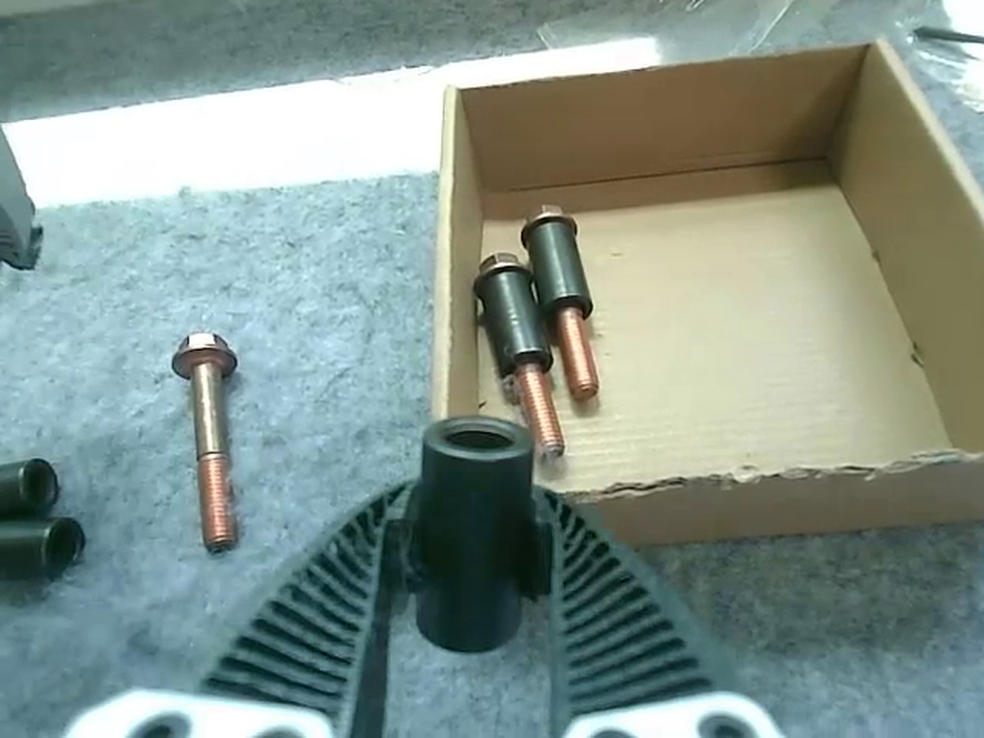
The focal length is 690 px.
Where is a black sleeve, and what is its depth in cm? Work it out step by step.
Position in the image: (478, 463)
Edges: (460, 416), (487, 649)
Apparent size = √((487 - 460)² + (649 - 416)²) = 235 px
Actual size ≈ 4.0 cm
Depth = focal length · actual size / apparent size = 690 · 4.0 / 235 = 11.7 cm
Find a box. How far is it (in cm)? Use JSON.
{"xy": [677, 93], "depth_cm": 24.9}
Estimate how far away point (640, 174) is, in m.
0.279
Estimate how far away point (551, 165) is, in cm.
27.4
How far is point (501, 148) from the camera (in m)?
0.265
